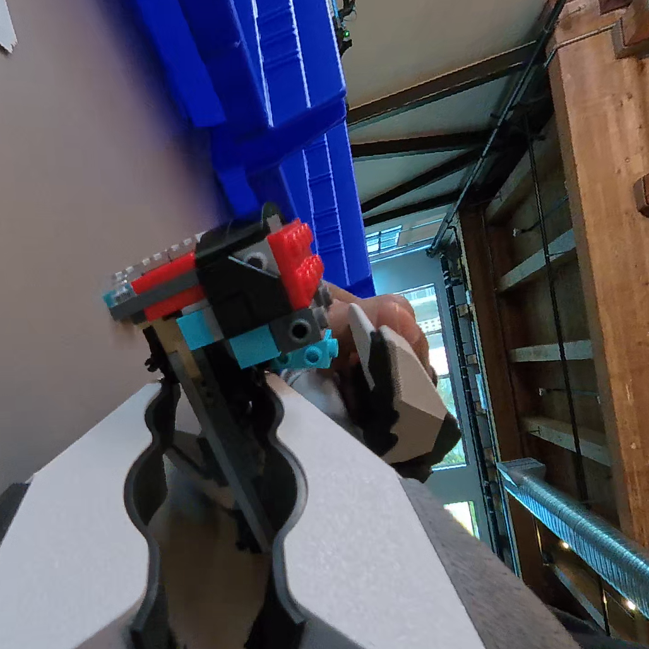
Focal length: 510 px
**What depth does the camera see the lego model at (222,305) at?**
Its depth is about 10.6 centimetres.

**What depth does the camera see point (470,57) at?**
Its depth is about 569.7 centimetres.

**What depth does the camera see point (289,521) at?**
Its depth is about 8.2 centimetres.

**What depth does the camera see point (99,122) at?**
Its depth is about 22.2 centimetres.

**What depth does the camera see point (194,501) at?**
Its depth is about 22.0 centimetres.

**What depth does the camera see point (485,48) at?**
Its depth is about 563.6 centimetres.

